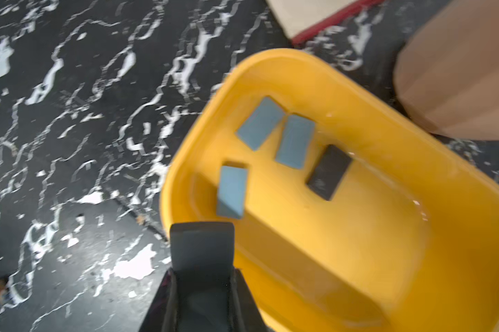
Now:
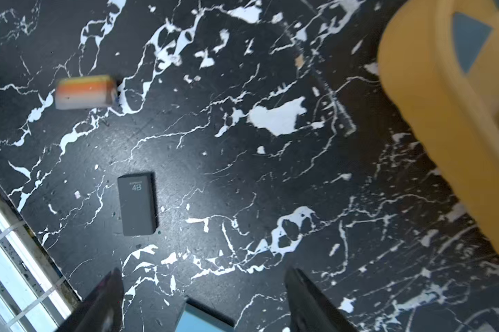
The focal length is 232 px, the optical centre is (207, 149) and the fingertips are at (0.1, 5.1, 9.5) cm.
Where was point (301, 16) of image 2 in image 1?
[131, 188]
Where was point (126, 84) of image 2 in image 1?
[13, 279]
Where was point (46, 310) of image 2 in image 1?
out of view
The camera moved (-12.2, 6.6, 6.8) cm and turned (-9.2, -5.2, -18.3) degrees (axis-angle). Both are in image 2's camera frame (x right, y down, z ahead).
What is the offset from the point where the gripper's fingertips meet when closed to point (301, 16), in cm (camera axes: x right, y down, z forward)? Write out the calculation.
Same point in image 1: (131, 188)
Lens distortion: small
Corrected for the turn = (131, 188) rotated by (9.2, 5.2, 18.3) degrees = (152, 129)
Parallax in x = 152 - 301 = -149 px
Pixels from centre = 152 - 207 = -55 px
Depth = (focal length × move right - pixels from centre × move ahead) / parallax = (232 × (-12.2) - (-55) × 6.8) / (-149) = (-2830.4 - (-374)) / (-149) = -2456.4 / (-149) = 16.5 cm
Right of the camera ≈ 6.8 cm
Down from the camera ≈ -8.8 cm
From the fingertips = (right, down, depth) - fingertips = (6.8, -8.8, 16.5) - (0.1, 5.1, 9.5) = (6.7, -13.9, 7.0) cm
Between the fingers? no
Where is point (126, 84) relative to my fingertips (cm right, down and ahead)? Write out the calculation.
Same point in image 1: (13, 279)
Lens distortion: small
Corrected for the turn = (13, 279) rotated by (9.2, 5.2, 18.3) degrees = (33, 173)
Parallax in x = 33 - 126 = -93 px
Pixels from centre = 33 - 207 = -174 px
Depth = (focal length × move right - pixels from centre × move ahead) / parallax = (232 × (-12.2) - (-174) × 6.8) / (-93) = (-2830.4 - (-1183.2)) / (-93) = -1647.2 / (-93) = 17.7 cm
Right of the camera ≈ -6.2 cm
Down from the camera ≈ -4.6 cm
From the fingertips = (right, down, depth) - fingertips = (-6.2, -4.6, 17.7) - (0.1, 5.1, 9.5) = (-6.3, -9.7, 8.2) cm
Between the fingers? no
